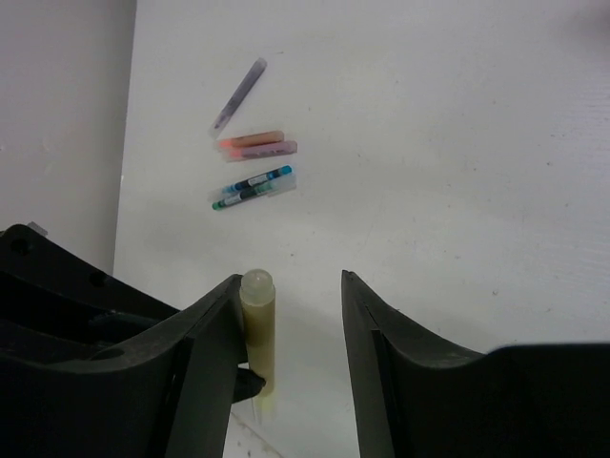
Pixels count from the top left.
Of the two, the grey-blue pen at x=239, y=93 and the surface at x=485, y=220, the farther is the grey-blue pen at x=239, y=93.
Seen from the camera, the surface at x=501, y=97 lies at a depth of 25.2 cm.
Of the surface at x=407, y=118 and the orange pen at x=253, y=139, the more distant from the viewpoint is the orange pen at x=253, y=139.
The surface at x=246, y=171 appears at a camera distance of 43.6 cm.
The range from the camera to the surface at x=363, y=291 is 12.0 cm.
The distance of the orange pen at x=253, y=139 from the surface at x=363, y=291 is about 32.8 cm.
